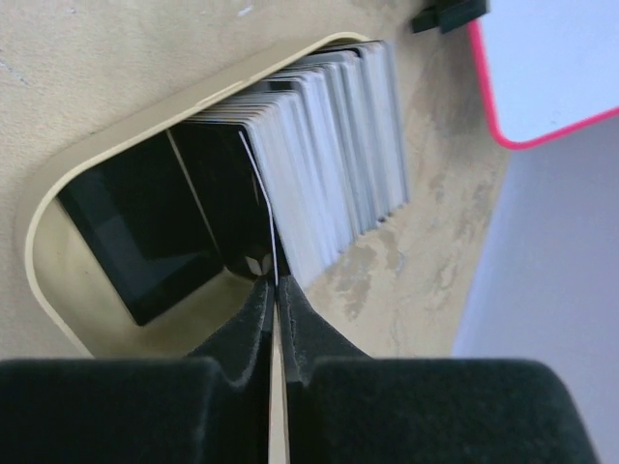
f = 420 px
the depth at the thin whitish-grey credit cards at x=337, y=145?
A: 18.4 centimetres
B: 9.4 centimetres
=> A
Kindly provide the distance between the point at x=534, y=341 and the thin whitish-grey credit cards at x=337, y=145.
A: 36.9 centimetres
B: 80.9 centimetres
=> A
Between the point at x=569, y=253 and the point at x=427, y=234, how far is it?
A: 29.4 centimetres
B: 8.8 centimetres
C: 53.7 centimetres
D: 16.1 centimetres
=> D
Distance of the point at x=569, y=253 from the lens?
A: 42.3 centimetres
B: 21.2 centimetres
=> A
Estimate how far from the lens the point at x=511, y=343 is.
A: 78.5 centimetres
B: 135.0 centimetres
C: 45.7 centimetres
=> C
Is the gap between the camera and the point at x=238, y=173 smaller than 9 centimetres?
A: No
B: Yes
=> A
